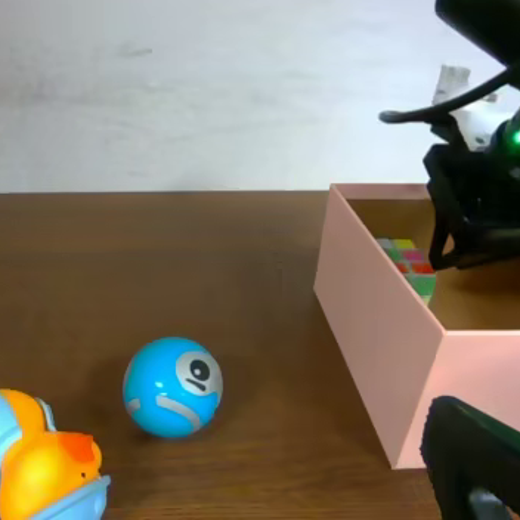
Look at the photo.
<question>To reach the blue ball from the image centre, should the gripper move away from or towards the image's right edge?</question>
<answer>away from</answer>
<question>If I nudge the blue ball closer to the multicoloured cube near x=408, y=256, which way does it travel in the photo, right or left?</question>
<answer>right</answer>
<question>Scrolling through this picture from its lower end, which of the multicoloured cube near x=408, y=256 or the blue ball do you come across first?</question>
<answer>the blue ball</answer>
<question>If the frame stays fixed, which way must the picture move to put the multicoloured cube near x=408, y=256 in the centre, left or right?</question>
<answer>left</answer>
